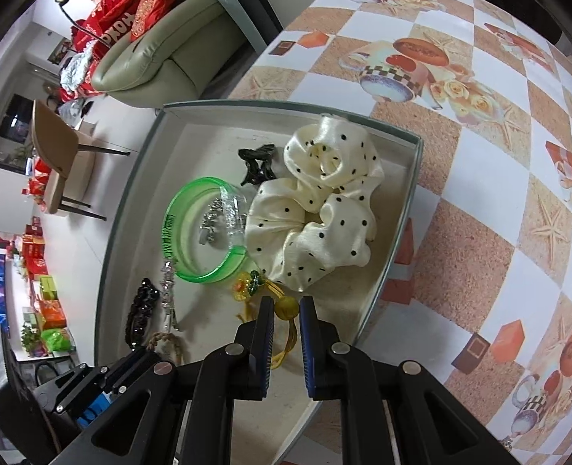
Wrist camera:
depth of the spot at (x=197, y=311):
6.3 inches.
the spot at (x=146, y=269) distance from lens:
7.4 inches.
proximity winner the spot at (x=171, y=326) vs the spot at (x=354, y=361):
The spot at (x=354, y=361).
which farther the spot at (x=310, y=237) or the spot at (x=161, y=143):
The spot at (x=161, y=143).
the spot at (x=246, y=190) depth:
6.3 inches.
